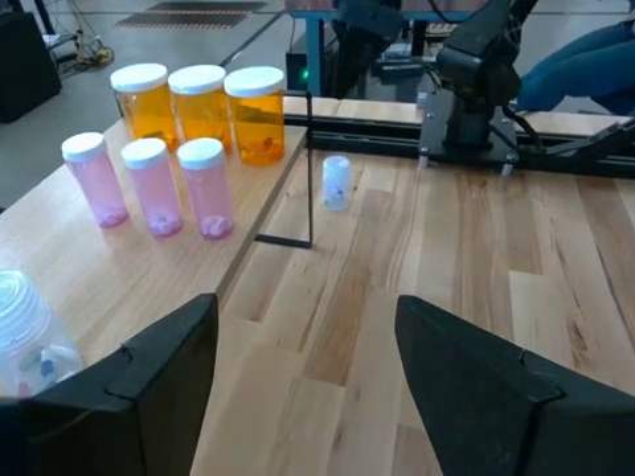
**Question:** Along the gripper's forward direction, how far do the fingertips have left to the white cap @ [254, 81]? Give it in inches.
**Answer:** Approx. 9.5 inches

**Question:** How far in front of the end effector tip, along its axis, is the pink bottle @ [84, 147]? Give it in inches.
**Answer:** Approx. 6.9 inches

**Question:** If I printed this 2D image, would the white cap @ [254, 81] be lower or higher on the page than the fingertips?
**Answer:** Higher

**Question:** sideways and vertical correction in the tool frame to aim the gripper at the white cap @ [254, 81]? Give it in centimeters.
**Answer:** Left: 2.7 centimeters / up: 5.9 centimeters

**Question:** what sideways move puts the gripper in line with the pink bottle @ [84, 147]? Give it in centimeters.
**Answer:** Left: 13.2 centimeters

